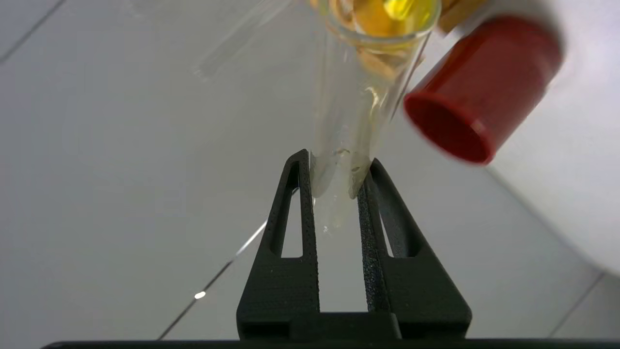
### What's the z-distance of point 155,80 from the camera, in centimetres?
42.8 centimetres

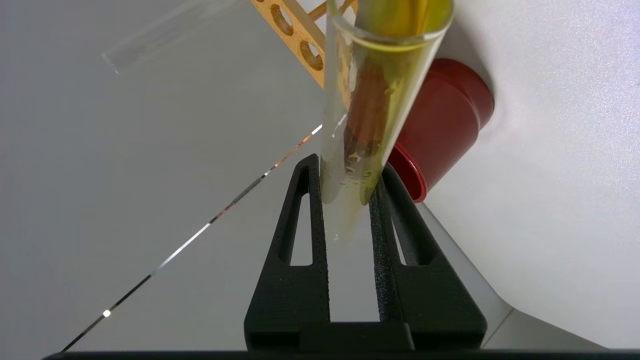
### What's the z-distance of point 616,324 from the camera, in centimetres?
32.0 centimetres

